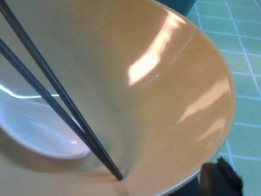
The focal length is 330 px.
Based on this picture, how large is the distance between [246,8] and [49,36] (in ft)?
1.123

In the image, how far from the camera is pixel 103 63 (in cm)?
28.8

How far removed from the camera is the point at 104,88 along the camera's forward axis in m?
0.287

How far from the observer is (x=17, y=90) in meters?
0.278

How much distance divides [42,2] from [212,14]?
11.12 inches

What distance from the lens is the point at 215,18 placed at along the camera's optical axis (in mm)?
475

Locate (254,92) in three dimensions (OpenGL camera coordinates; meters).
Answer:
(0.131, 0.006, -0.355)

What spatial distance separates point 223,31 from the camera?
0.449 m

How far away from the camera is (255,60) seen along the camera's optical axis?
403 mm

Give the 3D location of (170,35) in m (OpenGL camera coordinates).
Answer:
(0.031, 0.049, -0.261)

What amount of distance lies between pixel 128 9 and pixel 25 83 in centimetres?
10.6

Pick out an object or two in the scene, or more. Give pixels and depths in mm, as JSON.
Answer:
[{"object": "glossy white spoon", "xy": [32, 127], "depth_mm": 251}, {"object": "wide tan bowl", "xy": [142, 34], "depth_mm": 273}]

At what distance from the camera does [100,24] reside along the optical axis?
0.284 m

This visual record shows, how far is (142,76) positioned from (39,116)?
0.289ft

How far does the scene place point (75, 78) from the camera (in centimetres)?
29.1
